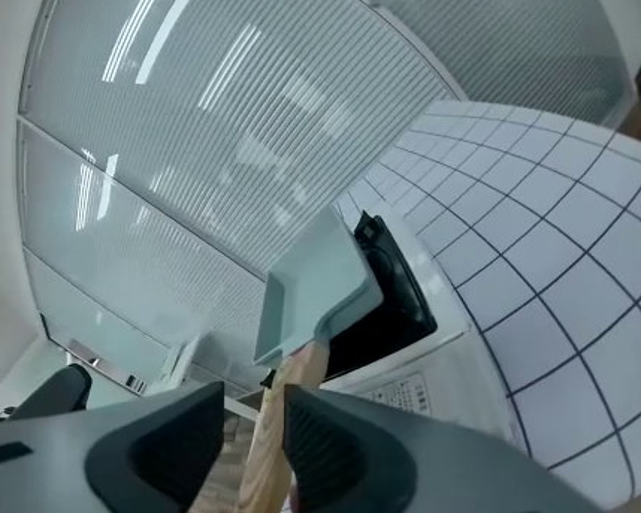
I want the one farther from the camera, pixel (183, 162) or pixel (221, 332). pixel (221, 332)
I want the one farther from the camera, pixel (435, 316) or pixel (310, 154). pixel (310, 154)
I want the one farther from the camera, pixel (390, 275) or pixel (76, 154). pixel (76, 154)
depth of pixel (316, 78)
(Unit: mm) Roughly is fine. 625 millimetres
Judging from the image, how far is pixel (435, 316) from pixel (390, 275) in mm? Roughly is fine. 76 millimetres
